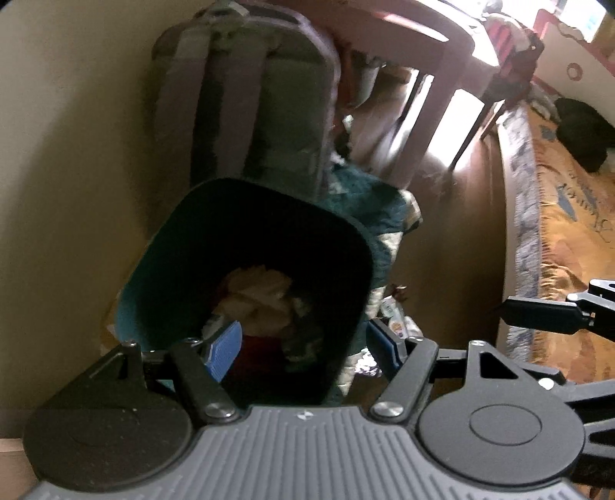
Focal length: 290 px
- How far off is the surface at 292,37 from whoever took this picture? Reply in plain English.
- About 27.0 cm from the camera.
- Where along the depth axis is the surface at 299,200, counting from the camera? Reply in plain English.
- It's 28.3 cm away.
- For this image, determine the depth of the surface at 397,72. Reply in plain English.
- The camera is 134.5 cm from the surface at 397,72.
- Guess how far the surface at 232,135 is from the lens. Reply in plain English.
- It's about 36.5 cm away.
